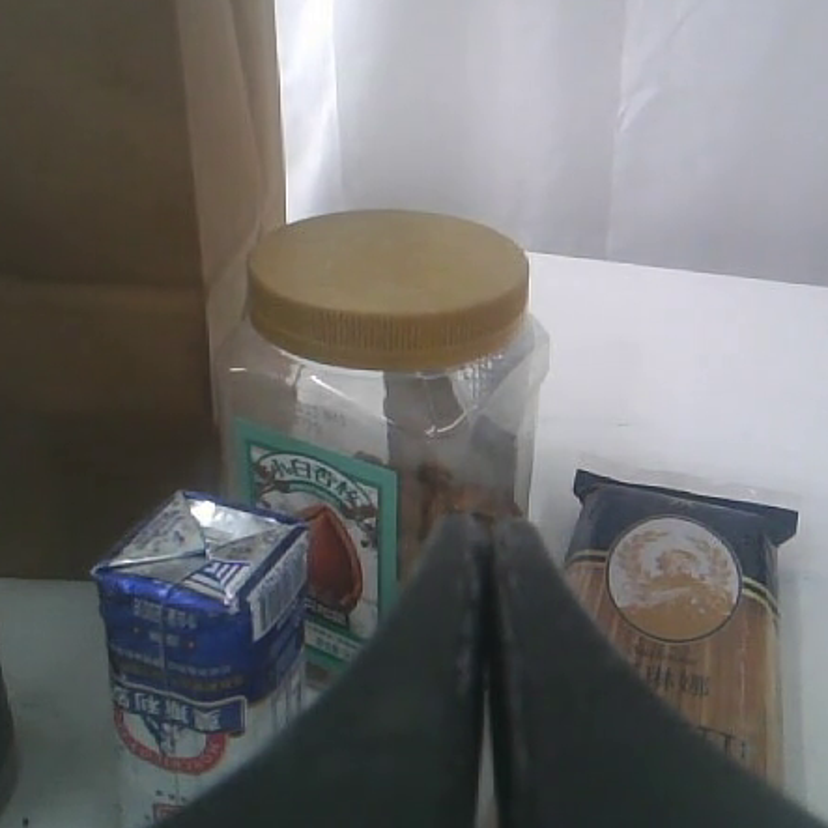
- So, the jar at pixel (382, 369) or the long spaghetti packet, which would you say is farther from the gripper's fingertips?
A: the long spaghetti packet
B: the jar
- A
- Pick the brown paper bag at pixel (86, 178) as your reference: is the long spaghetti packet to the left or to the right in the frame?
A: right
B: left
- A
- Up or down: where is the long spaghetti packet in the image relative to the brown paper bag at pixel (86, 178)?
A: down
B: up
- A
